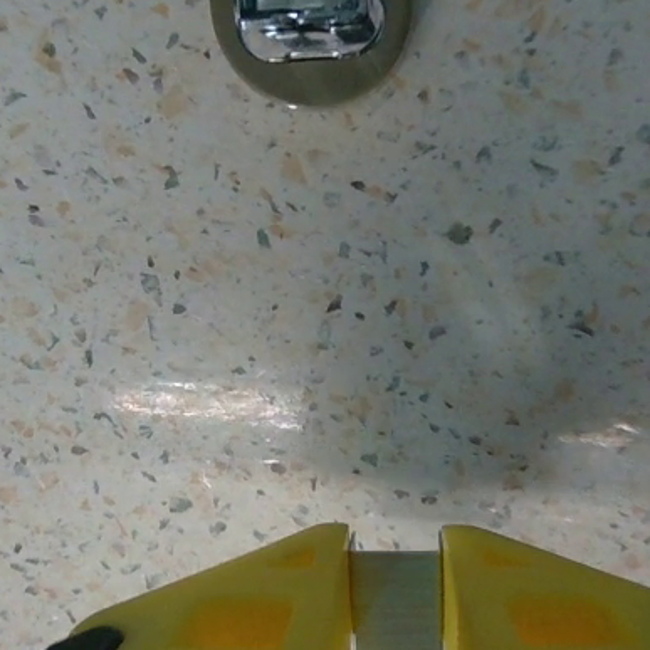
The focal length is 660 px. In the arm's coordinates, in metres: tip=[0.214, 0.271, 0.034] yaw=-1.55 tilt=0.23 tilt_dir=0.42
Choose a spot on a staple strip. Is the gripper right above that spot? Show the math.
Staple strip: at (392, 629)
Where the gripper would land: (396, 558)
Error right in the picture ≈ 0.000 m
Error up in the picture ≈ -0.006 m
Picture right, in the arm's axes = (cos(yaw), sin(yaw)) = (cos(-1.55), sin(-1.55)) = (0.021, -1.000)
Picture up, in the arm's axes = (-sin(yaw), cos(yaw)) = (1.000, 0.021)
Move = error right × picture right + error up × picture up = 0.000 × (0.021, -1.000) + (-0.006) × (1.000, 0.021) = (-0.006, 0.000) m
Goal = tip + move = (0.214, 0.271) + (-0.006, 0.000) = (0.208, 0.271) m
Length of the move = √((-0.006)² + 0.000²) = 0.006 m
Lined up (within 0.02 m)? 0.006 < 0.02, so yes
